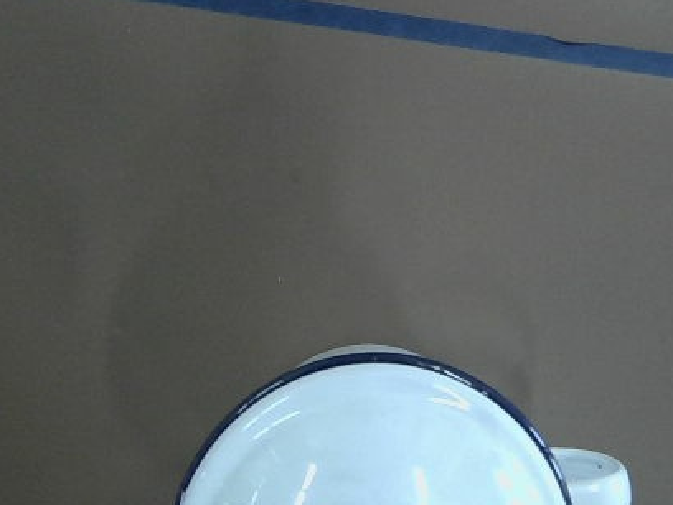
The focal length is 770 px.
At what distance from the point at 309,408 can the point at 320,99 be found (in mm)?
155

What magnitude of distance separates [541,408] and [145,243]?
0.171 m

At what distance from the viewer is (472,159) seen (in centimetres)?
30.7

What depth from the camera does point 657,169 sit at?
12.04 inches

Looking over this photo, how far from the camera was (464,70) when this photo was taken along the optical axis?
1.011 feet

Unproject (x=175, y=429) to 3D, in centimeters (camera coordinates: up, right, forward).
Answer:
(-7.0, -6.3, 30.8)

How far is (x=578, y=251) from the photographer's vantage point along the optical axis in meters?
0.306

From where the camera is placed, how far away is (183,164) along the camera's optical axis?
0.310 metres

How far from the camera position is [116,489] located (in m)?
0.308

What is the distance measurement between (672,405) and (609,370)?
29 mm

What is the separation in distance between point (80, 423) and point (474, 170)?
7.31 inches

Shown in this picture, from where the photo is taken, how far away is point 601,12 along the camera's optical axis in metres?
0.307

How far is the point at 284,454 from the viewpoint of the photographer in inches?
7.41

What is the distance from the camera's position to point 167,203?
31.0cm

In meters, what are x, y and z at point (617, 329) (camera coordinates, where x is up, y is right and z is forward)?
(-0.031, 0.114, 0.305)

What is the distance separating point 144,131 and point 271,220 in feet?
0.202

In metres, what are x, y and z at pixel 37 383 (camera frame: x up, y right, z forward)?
(-0.052, -0.118, 0.310)

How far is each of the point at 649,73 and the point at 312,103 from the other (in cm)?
13.8
